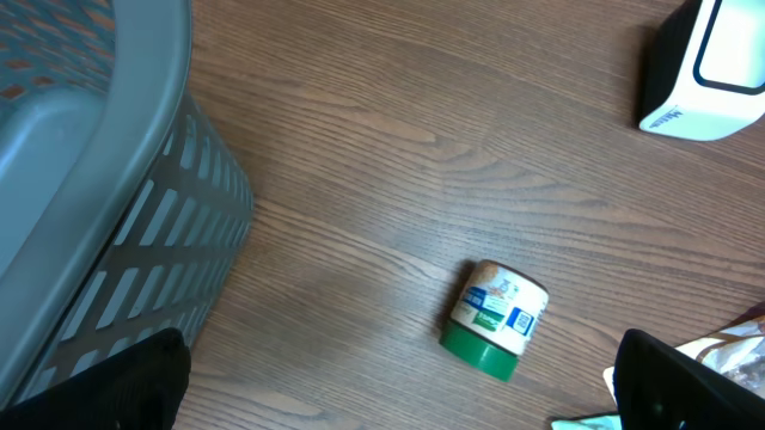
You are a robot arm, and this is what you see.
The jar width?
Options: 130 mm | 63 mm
63 mm
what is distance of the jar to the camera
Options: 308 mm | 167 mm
308 mm
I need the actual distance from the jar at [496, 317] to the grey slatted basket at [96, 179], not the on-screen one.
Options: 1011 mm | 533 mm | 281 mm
281 mm
